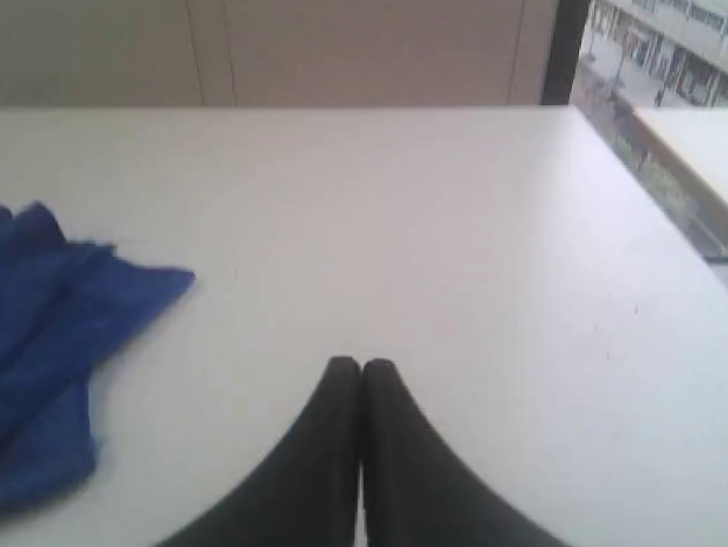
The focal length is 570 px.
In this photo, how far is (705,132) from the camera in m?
0.595

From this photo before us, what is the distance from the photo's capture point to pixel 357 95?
756 mm

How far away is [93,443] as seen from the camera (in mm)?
299

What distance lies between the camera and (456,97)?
77.3cm

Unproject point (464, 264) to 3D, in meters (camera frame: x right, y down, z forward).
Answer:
(0.076, -0.007, 0.438)

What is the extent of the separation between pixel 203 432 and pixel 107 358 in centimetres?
8.9

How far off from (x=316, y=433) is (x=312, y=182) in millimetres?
469

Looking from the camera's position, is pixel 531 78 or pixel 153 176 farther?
pixel 531 78

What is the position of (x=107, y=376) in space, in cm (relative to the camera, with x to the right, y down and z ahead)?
(-14.9, 5.9, 33.8)

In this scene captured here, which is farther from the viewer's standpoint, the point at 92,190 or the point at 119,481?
the point at 92,190

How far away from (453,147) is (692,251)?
25.1 centimetres

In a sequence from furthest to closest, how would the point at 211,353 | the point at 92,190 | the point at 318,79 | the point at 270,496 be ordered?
the point at 318,79
the point at 92,190
the point at 211,353
the point at 270,496

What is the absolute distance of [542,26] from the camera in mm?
735

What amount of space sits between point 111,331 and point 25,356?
48 mm

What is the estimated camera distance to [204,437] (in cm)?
30.2

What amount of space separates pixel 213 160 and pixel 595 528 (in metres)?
0.460

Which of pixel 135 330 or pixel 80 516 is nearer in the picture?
pixel 80 516

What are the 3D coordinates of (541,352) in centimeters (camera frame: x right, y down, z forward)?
(11.1, 4.9, 36.3)

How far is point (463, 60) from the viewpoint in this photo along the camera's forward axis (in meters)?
0.746

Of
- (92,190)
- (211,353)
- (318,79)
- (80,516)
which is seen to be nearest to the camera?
(80,516)

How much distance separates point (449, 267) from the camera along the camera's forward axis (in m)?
0.433

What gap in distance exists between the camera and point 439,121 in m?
0.663

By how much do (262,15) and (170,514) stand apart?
0.599 meters
